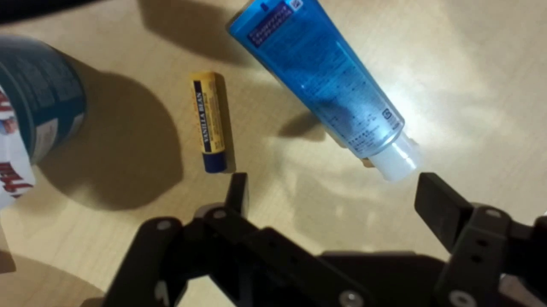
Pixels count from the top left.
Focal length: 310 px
- How far away does the surface at column 168, row 38 sit from the point where this was shot? Use meters.
= 0.198
- camera to the surface at column 404, row 167 distance pls
Use meters.
= 0.209
- how far apart the surface at column 380, row 57 and the surface at column 404, row 167
Use meters.
= 0.076
- Tell me how far into the scene the surface at column 240, row 277 sits, measured from the camera. Use meters.
= 0.098
- Farther one, the surface at column 33, row 279 or the surface at column 368, row 145?
= surface at column 33, row 279
- Can you estimate how far the surface at column 368, row 145 is from the surface at column 33, row 279? Use meters.
= 0.277
- Looking at this photo, what's the depth of the surface at column 289, row 105? Use meters.
= 0.218
- how far away is the surface at column 380, row 57 from the camera in this shot
Use meters.
= 0.212
